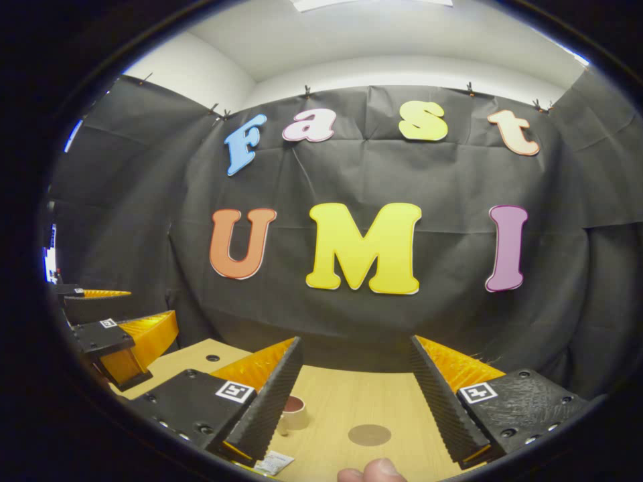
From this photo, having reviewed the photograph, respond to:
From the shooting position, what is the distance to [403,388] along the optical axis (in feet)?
1.531

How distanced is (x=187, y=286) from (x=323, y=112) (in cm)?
105.1

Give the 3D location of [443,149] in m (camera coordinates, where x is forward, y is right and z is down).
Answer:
(0.628, 0.428, -0.390)

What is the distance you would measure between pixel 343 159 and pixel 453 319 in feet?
2.345

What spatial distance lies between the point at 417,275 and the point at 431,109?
2.602 feet

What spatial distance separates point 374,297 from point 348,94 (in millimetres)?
1012

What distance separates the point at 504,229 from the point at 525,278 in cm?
20.6

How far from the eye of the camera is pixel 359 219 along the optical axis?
2.173 ft

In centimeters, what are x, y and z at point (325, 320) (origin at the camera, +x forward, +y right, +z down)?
(63.0, 0.6, 28.1)

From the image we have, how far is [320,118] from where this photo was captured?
0.806m

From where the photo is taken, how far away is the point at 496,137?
0.550 meters

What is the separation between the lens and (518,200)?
484 millimetres

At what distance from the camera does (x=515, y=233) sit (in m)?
0.468

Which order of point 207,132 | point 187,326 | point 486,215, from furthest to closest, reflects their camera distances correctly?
point 207,132 → point 187,326 → point 486,215

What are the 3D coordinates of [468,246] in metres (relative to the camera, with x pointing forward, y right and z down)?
(0.526, 0.428, 0.016)

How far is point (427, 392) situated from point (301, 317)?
61.5 cm

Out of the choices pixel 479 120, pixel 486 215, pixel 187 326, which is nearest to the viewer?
pixel 486 215

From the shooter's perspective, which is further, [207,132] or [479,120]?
[207,132]

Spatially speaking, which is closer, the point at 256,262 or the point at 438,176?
the point at 438,176

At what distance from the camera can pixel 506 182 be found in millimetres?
516

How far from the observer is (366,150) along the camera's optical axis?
0.715m

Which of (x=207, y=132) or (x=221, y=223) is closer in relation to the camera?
(x=221, y=223)

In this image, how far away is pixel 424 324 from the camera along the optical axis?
54.2 centimetres
